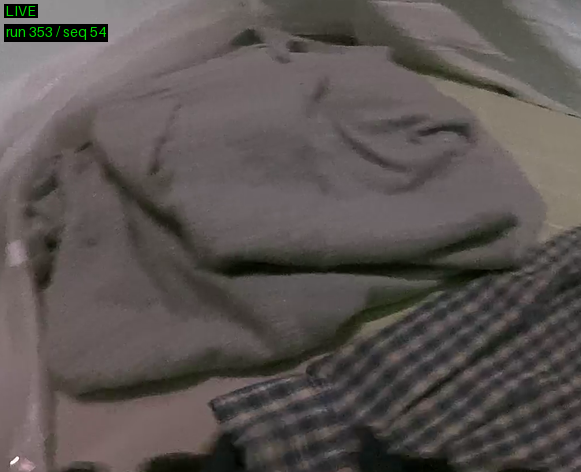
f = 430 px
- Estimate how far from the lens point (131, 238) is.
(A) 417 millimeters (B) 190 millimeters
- (B) 190 millimeters
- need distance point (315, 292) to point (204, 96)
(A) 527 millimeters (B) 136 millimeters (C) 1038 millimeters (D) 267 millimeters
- (B) 136 millimeters
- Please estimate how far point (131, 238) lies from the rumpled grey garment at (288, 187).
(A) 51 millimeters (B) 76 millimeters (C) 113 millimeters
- (B) 76 millimeters
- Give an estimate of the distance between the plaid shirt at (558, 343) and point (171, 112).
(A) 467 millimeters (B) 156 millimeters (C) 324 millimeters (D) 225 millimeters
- (D) 225 millimeters
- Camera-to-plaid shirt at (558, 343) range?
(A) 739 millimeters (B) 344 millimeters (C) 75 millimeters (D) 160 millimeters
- (D) 160 millimeters
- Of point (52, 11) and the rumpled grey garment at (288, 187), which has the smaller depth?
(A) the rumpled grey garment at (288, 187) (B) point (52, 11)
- (A) the rumpled grey garment at (288, 187)
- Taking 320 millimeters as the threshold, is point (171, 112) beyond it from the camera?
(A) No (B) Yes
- (A) No
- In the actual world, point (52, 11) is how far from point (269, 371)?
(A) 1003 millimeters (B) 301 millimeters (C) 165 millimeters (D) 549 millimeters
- (B) 301 millimeters
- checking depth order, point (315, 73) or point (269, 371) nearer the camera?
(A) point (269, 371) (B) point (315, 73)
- (A) point (269, 371)
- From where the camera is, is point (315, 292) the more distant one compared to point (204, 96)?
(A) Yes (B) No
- (B) No
